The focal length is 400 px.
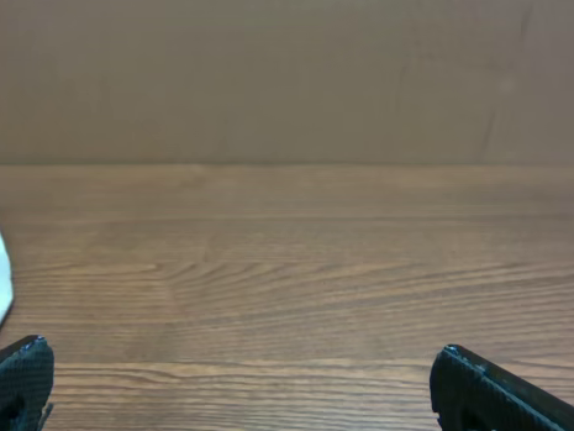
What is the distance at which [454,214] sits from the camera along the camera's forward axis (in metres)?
0.512

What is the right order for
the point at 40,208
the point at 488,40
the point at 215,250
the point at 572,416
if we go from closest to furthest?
the point at 572,416 < the point at 215,250 < the point at 40,208 < the point at 488,40

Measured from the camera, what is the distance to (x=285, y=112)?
0.588 metres

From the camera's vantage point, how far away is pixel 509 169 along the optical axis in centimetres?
64.1

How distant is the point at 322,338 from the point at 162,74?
0.419 meters

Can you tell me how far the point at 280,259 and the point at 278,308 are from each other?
0.232 ft

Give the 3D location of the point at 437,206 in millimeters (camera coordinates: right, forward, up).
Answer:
(188, 526, 11)

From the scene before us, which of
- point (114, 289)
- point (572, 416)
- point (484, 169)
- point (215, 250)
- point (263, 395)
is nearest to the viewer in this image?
point (572, 416)

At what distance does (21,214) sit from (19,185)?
91 mm

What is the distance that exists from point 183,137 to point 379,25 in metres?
0.311

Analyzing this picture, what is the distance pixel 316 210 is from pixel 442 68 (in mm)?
276

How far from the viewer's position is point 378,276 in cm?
39.7

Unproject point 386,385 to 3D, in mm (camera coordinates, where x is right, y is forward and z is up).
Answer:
(69, 288, -120)

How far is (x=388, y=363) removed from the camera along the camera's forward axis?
30.5 centimetres

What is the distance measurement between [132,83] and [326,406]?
0.483 meters

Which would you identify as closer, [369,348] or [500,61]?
[369,348]

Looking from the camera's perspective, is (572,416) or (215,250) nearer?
(572,416)

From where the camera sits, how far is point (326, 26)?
1.746 ft

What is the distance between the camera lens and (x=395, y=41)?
0.552 metres

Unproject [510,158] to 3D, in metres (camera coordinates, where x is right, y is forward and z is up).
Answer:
(0.346, 0.660, 0.088)

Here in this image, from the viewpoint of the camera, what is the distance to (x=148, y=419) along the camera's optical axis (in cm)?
25.0

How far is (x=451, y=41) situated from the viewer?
558mm

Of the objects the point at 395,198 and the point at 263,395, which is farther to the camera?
the point at 395,198
